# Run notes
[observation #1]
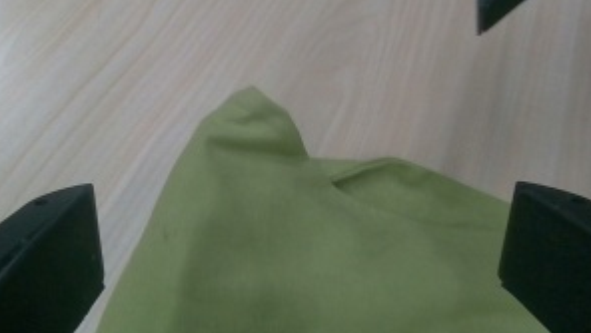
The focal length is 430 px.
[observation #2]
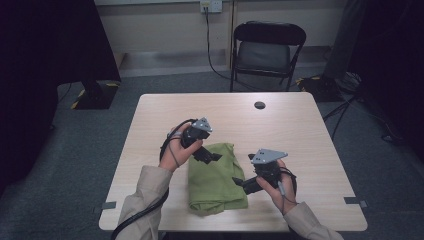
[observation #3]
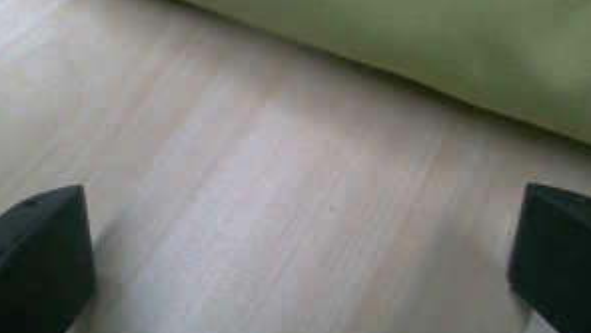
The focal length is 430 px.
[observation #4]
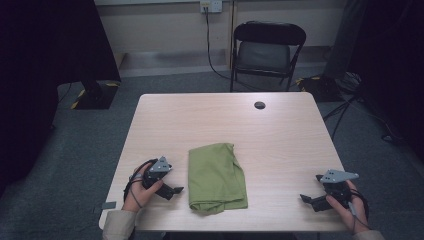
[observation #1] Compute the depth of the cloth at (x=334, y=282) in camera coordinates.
20.0 centimeters

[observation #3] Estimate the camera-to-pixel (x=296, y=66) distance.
12.8 centimeters

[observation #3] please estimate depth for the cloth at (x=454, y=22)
9.8 centimeters

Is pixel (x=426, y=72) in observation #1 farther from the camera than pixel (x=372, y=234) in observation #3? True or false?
true

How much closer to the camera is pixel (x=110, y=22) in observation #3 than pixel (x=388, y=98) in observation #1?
13.3 centimeters

